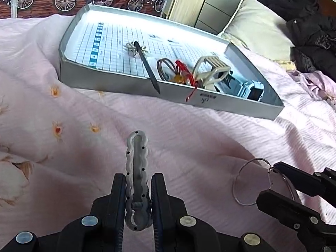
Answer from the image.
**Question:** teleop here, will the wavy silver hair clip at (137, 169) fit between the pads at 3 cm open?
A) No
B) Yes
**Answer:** B)

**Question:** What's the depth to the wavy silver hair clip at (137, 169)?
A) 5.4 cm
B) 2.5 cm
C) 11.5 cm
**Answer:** C)

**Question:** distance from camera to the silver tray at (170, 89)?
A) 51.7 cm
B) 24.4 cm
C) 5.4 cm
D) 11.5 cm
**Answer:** B)

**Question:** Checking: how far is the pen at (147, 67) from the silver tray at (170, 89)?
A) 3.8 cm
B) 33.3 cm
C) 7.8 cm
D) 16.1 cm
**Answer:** A)

